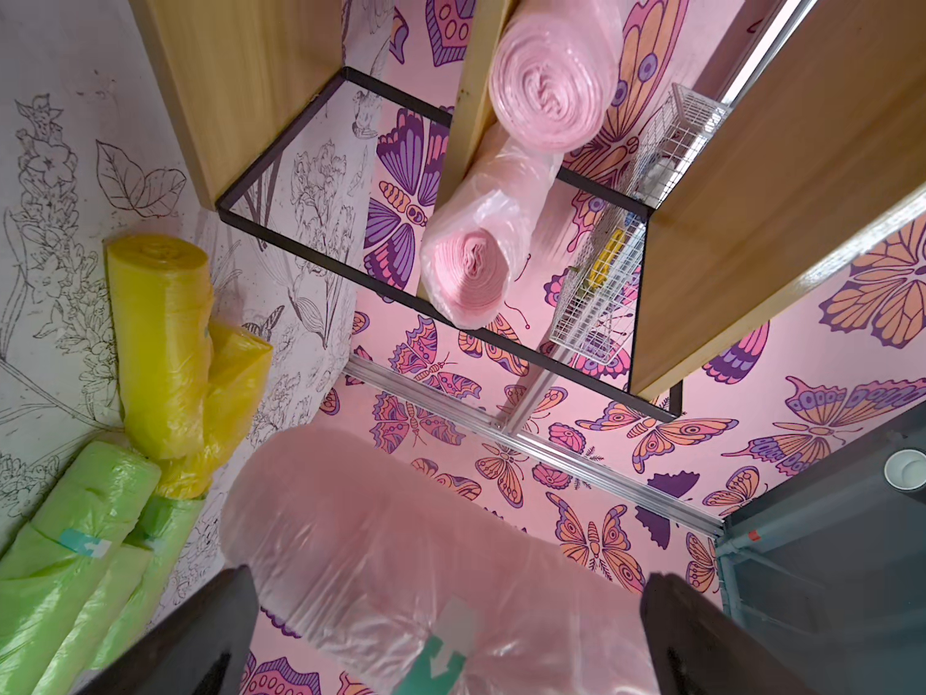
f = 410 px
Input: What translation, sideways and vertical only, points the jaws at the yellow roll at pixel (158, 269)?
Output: Left: 6.5 inches / up: 1.0 inches
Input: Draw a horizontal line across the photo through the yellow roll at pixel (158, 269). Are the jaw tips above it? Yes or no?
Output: No
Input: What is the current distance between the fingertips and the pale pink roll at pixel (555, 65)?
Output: 6.9 inches
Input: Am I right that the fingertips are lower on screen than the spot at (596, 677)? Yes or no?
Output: No
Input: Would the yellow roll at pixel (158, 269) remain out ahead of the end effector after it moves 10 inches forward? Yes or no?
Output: No
